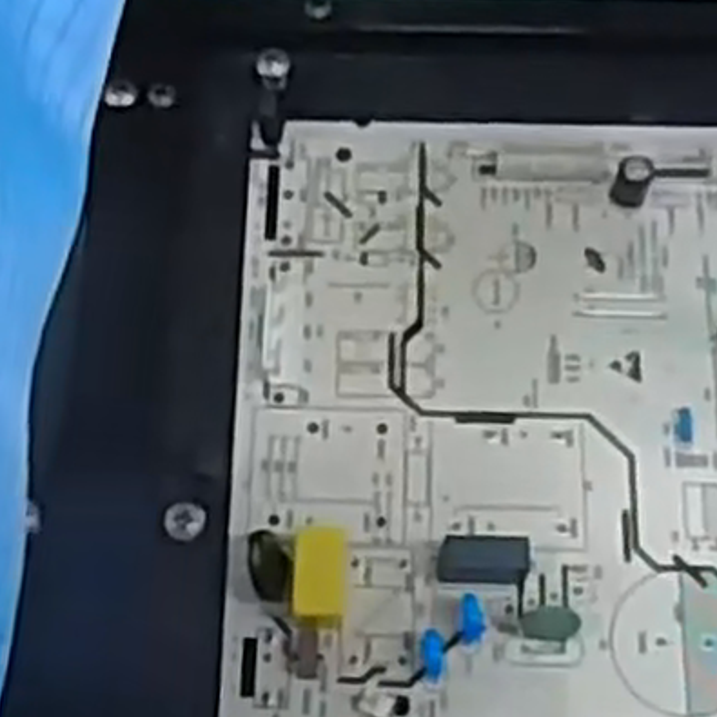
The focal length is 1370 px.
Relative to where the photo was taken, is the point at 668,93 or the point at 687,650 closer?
the point at 687,650

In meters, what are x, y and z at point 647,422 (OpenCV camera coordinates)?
(0.064, 0.014, 0.302)

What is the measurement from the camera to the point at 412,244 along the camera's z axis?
1.046 ft

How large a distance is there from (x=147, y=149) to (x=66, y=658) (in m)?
0.118

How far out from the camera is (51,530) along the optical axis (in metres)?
0.285

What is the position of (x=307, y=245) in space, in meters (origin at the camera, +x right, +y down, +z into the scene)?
(-0.012, -0.026, 0.319)

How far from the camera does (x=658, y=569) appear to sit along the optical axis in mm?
290

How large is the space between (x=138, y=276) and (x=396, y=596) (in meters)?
0.092

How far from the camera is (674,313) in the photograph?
0.311m

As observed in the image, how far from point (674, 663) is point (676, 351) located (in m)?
0.069

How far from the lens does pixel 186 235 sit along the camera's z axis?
1.042 feet

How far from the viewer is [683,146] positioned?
0.324 meters

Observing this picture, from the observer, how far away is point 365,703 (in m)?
0.281

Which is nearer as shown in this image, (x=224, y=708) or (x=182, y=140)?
(x=224, y=708)

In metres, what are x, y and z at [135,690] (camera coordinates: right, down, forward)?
(-0.045, 0.067, 0.279)

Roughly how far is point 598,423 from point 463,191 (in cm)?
6.4

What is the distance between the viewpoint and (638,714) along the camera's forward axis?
0.916 ft

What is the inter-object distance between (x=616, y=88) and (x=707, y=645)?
137 millimetres

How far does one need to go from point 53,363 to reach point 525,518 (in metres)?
0.107

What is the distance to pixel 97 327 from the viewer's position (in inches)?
12.00
